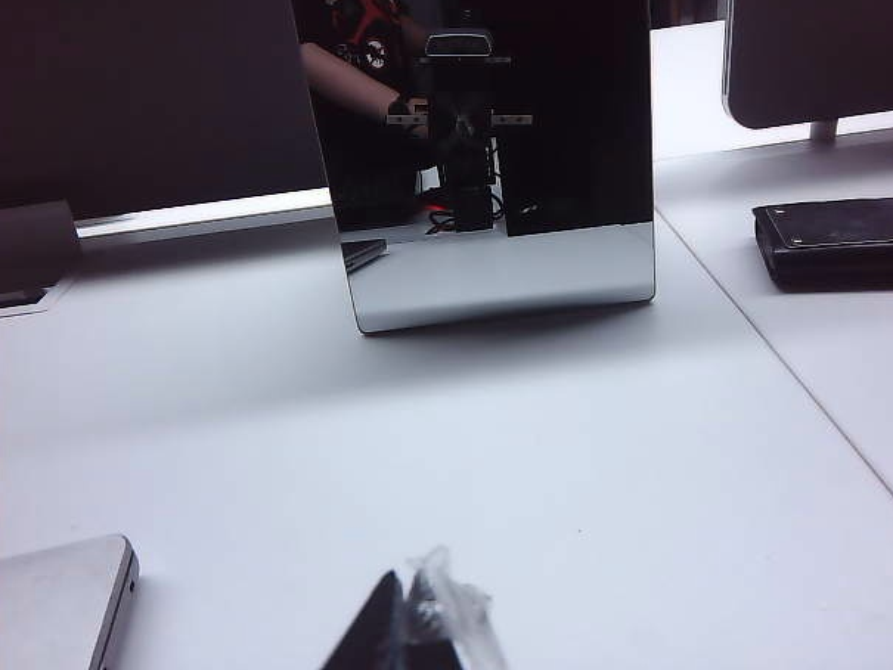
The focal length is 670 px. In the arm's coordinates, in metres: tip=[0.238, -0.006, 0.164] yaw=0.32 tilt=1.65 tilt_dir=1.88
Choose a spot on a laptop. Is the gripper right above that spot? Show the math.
Laptop: pixel (55, 599)
Where the gripper would land: below the picture
Gap right in the picture: about -0.169 m
Gap up in the picture: about 0.109 m
Picture right, in the arm's axes = (cos(yaw), sin(yaw)) = (cos(0.32), sin(0.32)) = (0.949, 0.315)
Picture up, in the arm's axes = (-sin(yaw), cos(yaw)) = (-0.315, 0.949)
Move = gap right * picture right + gap up * picture up = -0.169 * (0.949, 0.315) + 0.109 * (-0.315, 0.949) = (-0.195, 0.050) m
Goal = tip + move = (0.238, -0.006) + (-0.195, 0.050) = (0.043, 0.044) m
Distance to move = sqrt((-0.195)^2 + 0.050^2) = 0.201 m
Lined up (within 0.02 m)? 0.201 >= 0.02, so no
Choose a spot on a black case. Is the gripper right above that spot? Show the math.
Black case: pixel (843, 241)
Where the gripper would land: below the picture
Gap right in the picture: about 0.226 m
Gap up in the picture: about 0.337 m
Picture right, in the arm's axes = (cos(yaw), sin(yaw)) = (cos(0.32), sin(0.32)) = (0.949, 0.315)
Picture up, in the arm's axes = (-sin(yaw), cos(yaw)) = (-0.315, 0.949)
Move = gap right * picture right + gap up * picture up = 0.226 * (0.949, 0.315) + 0.337 * (-0.315, 0.949) = (0.108, 0.391) m
Goal = tip + move = (0.238, -0.006) + (0.108, 0.391) = (0.346, 0.385) m
Distance to move = sqrt(0.108^2 + 0.391^2) = 0.406 m
Lined up (within 0.02 m)? 0.406 >= 0.02, so no
